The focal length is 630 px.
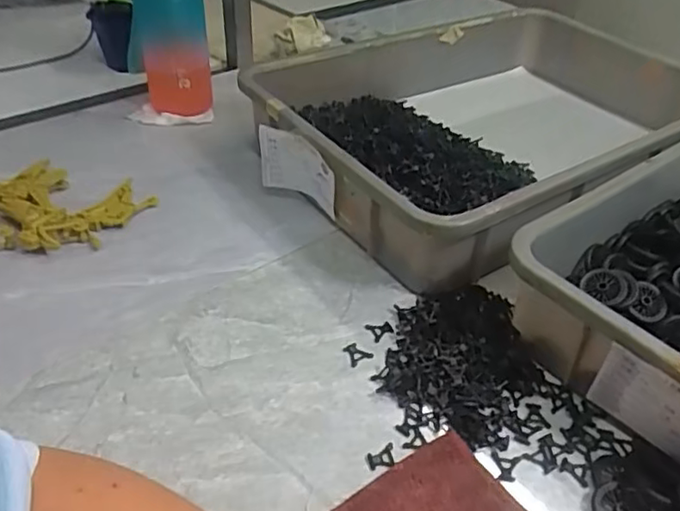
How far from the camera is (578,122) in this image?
87.4 centimetres

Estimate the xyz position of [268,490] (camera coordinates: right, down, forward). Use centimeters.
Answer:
(-4.7, 15.7, 42.3)

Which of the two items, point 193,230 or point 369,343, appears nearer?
point 369,343

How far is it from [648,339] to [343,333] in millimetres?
242

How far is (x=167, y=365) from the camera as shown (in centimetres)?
50.7

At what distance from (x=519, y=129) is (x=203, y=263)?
45.5 centimetres

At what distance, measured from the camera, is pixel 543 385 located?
19.40 inches

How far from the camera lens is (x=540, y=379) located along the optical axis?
0.50 m

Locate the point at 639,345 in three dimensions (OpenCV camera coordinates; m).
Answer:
(0.198, 0.060, 0.405)

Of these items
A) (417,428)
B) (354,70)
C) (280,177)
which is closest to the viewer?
(417,428)

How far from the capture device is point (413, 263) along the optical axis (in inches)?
22.29

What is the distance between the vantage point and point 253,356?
0.52 metres

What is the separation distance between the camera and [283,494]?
42.1 centimetres

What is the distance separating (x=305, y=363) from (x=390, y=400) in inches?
3.02

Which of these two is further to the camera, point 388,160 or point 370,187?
point 388,160

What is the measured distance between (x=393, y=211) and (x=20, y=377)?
326mm

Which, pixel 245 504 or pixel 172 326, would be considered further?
pixel 172 326

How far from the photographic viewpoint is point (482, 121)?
829 mm

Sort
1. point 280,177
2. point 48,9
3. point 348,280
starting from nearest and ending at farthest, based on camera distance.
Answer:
point 348,280
point 280,177
point 48,9

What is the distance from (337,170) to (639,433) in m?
0.34

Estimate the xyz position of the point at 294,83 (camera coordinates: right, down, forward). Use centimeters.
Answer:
(-5.8, -22.3, 81.3)

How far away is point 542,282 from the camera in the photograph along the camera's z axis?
446 mm

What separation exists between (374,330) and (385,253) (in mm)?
92
